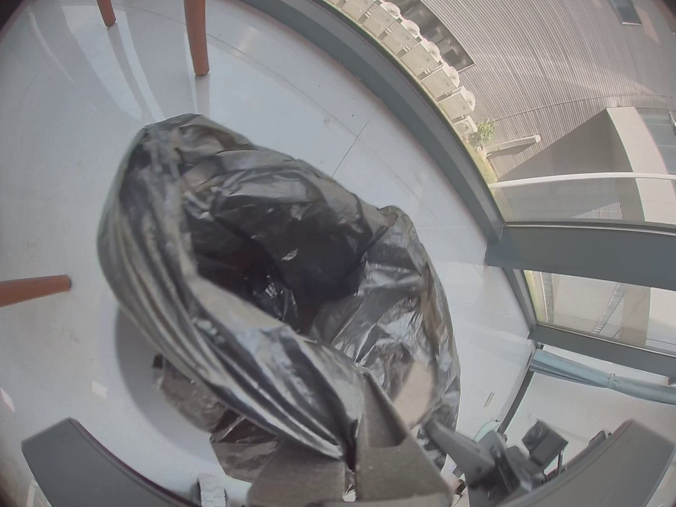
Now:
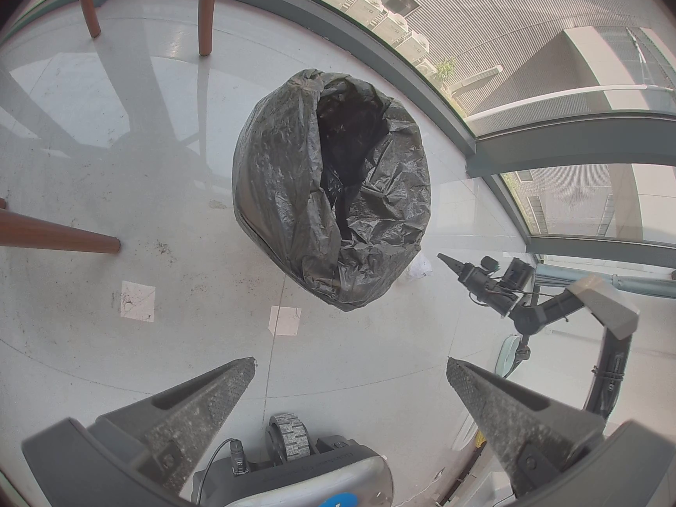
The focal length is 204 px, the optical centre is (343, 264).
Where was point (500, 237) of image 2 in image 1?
[503, 324]
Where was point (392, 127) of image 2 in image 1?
[376, 280]
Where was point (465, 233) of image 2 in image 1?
[464, 324]
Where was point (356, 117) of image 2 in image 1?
[323, 240]
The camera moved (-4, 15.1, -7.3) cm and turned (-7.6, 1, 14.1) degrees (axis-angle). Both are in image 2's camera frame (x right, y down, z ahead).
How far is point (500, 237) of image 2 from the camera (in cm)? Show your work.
Same point in image 1: (503, 324)
Lens distortion: too large to triangulate
Estimated depth ≈ 108.4 cm
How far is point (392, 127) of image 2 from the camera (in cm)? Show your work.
Same point in image 1: (376, 280)
Lens distortion: too large to triangulate
Estimated depth ≈ 20.9 cm
